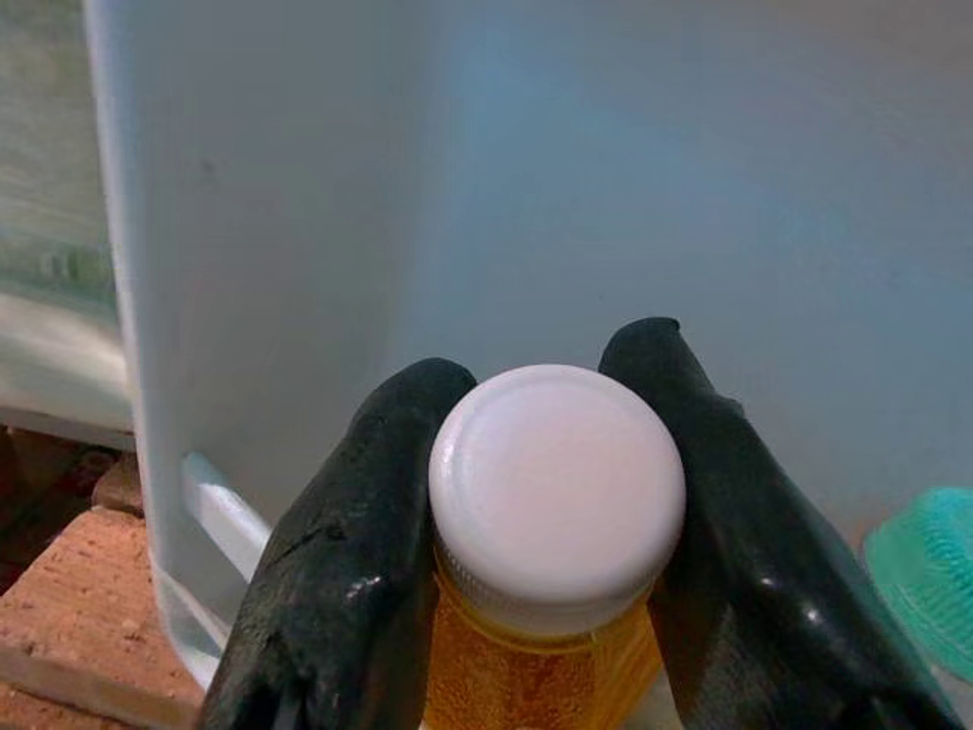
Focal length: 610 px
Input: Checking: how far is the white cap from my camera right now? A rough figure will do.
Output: In camera coordinates, the white cap has a depth of 6 cm.
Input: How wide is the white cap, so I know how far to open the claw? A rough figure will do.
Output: The span of the white cap from edge to edge is 3 cm.
